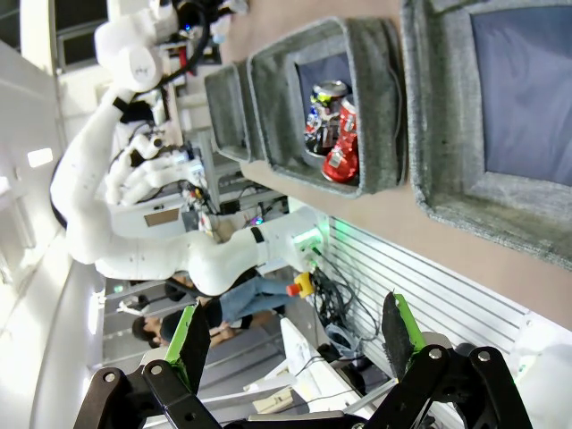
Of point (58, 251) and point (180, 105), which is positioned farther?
point (58, 251)

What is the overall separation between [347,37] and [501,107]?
0.175m

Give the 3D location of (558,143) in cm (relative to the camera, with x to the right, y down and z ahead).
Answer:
(23.3, -6.6, 19.9)

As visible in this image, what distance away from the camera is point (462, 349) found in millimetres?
525

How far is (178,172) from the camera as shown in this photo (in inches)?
90.18

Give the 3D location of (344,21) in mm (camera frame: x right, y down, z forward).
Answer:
(66, -218, 305)

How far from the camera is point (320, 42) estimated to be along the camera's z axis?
0.447m

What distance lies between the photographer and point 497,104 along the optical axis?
245 mm

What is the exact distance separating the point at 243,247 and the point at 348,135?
54.0cm

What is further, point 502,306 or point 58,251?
point 58,251

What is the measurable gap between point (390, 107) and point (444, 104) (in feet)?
0.259

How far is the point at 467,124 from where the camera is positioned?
0.281 meters

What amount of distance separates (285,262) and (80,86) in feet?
15.949

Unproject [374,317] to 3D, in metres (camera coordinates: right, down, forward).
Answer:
(0.240, 0.253, 0.813)

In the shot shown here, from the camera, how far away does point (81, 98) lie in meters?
4.085

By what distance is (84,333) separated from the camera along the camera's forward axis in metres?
3.229

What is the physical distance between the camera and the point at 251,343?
15.064 ft

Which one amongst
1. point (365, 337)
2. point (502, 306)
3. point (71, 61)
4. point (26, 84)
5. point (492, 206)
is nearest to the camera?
point (492, 206)

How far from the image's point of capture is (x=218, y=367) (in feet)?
13.855

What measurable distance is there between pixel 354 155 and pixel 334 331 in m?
0.692

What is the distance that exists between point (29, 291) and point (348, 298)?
2788 millimetres

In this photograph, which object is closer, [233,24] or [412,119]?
[412,119]

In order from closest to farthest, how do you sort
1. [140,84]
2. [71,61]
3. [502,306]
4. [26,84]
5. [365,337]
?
1. [502,306]
2. [140,84]
3. [365,337]
4. [26,84]
5. [71,61]
